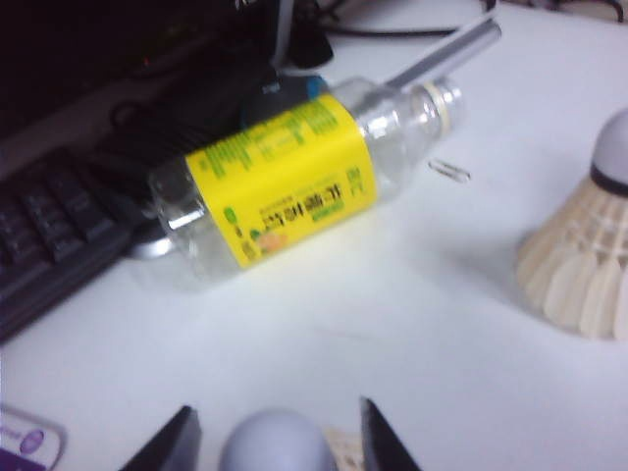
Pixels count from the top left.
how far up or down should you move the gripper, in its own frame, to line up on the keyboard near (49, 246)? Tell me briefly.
Shift 1.8 in down.
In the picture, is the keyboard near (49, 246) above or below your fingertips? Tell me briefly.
The keyboard near (49, 246) appears above the fingertips in the picture.
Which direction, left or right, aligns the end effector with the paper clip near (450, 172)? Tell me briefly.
From what I can see, right.
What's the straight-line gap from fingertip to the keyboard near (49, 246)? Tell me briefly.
About 8.4 in from the keyboard near (49, 246).
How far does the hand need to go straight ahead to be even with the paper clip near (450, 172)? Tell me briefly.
7.3 in along the approach axis.
